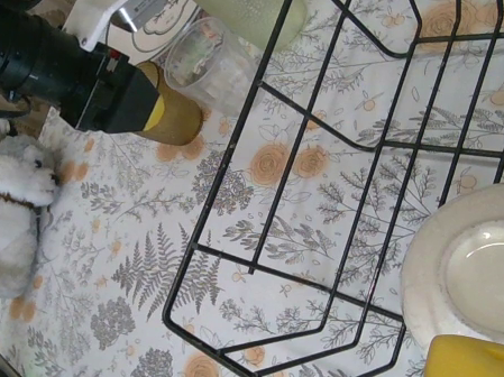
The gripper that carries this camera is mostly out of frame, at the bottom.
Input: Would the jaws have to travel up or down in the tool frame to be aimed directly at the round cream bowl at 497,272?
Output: down
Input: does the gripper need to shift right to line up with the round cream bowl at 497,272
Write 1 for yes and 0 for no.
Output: 1
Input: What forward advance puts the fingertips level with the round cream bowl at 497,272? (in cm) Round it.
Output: 8 cm
